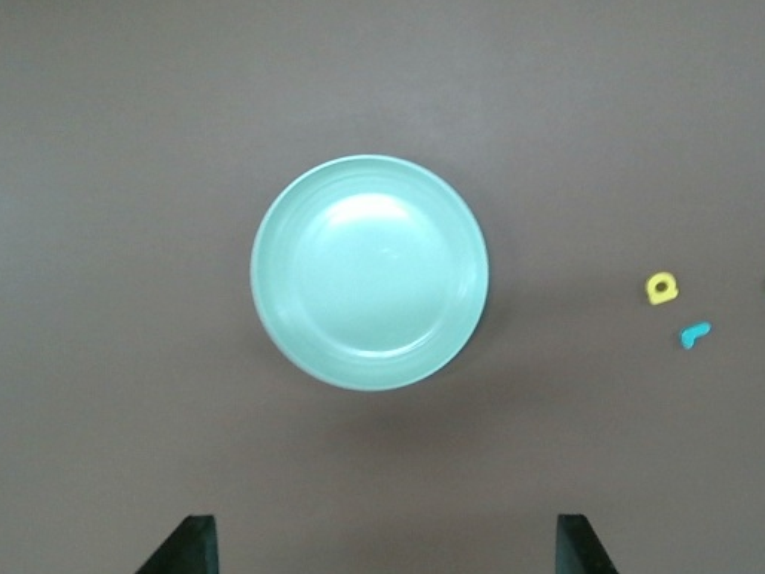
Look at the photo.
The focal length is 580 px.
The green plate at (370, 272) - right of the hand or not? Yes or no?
No
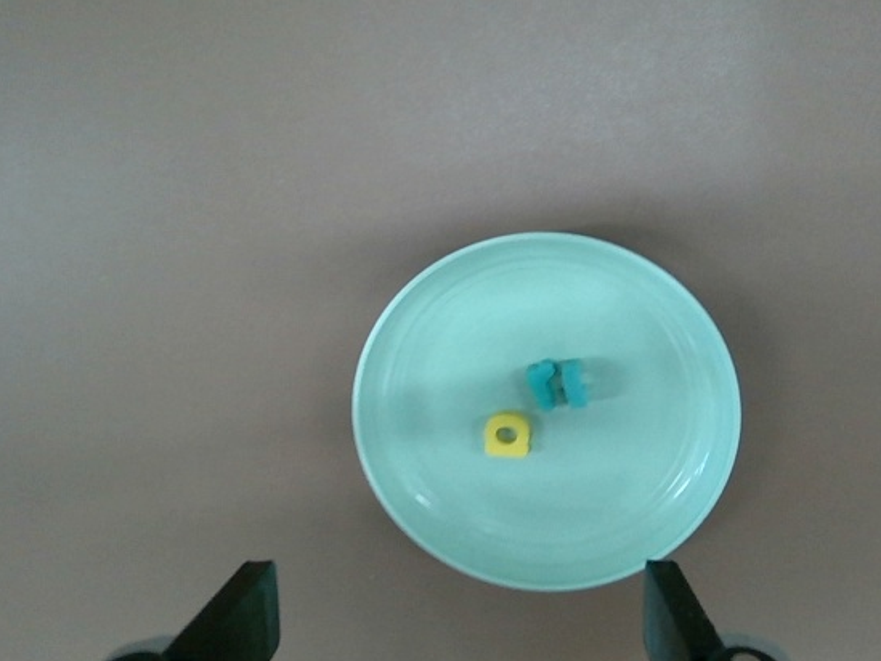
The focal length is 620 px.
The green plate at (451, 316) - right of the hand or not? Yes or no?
No
